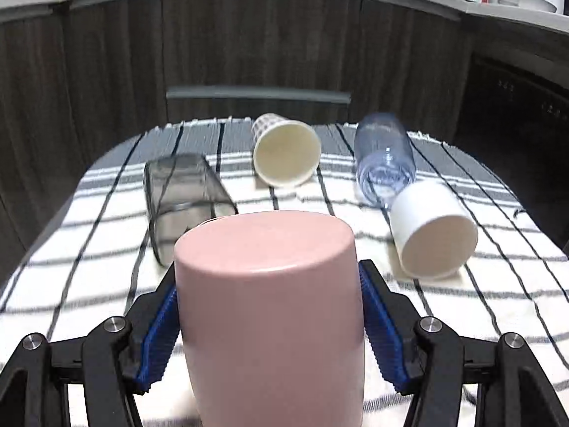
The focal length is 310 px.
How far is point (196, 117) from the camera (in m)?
0.95
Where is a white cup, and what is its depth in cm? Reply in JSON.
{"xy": [431, 230], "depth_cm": 19.9}
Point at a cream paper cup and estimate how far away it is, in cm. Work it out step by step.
Pixel: (286, 154)
Opposite edges: (285, 118), (288, 186)
Size in the image = √((288 − 285)² + (186 − 118)²) = 68 px
True size ≈ 7.6 cm
Distance = focal length × true size ÷ size in the image = 310 × 7.6 ÷ 68 = 34.6 cm
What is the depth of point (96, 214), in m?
0.27
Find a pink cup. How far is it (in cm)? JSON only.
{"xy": [270, 346], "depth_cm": 7.4}
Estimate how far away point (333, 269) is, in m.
0.08
